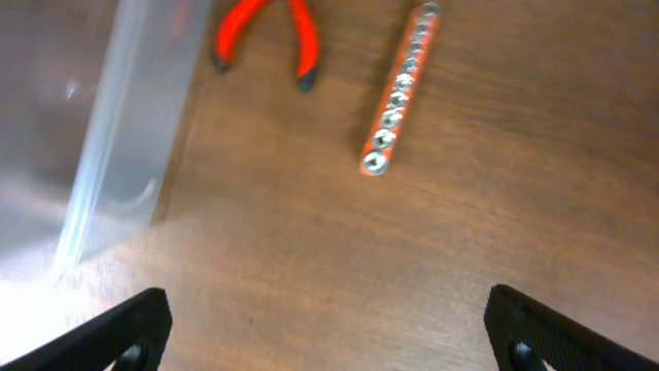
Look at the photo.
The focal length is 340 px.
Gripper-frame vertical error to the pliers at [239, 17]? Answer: Up: 7.6 centimetres.
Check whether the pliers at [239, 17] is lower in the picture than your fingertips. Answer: No.
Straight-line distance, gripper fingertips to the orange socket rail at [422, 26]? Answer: Approximately 20.6 centimetres.
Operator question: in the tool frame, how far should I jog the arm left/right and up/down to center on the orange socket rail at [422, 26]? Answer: Right: 6.3 centimetres, then up: 7.1 centimetres.
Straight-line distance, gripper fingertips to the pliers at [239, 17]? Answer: Approximately 20.6 centimetres.
